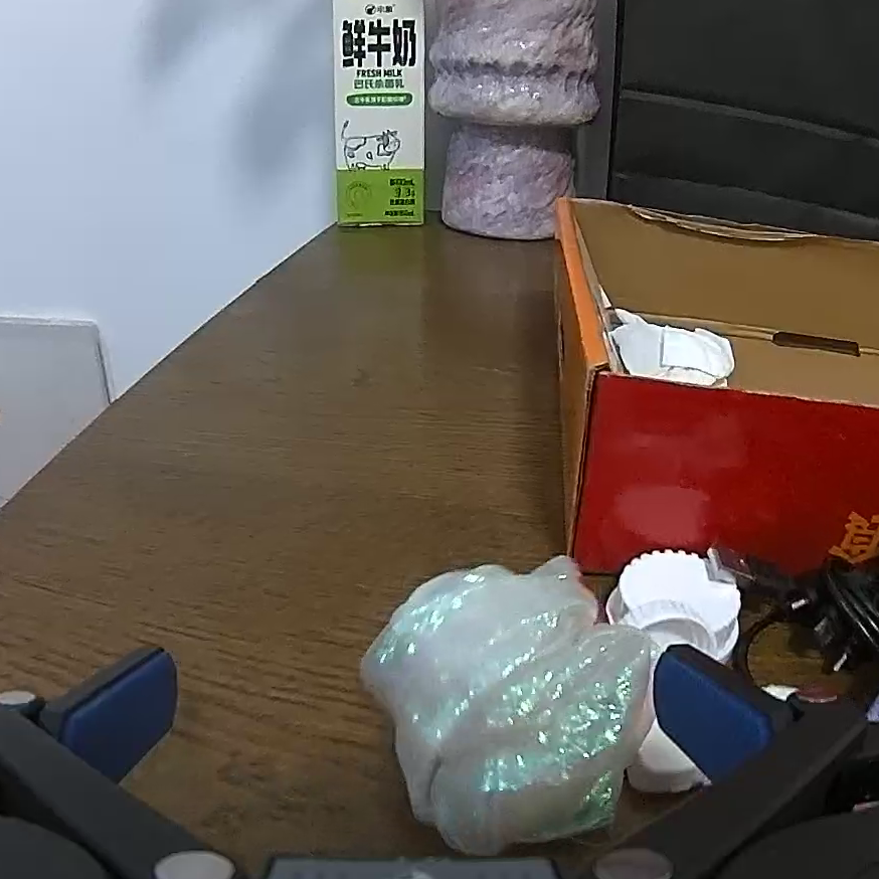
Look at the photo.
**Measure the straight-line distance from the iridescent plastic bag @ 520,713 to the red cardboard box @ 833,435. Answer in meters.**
0.129

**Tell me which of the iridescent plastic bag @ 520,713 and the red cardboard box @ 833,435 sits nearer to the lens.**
iridescent plastic bag

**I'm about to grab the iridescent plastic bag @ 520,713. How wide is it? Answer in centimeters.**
5.6

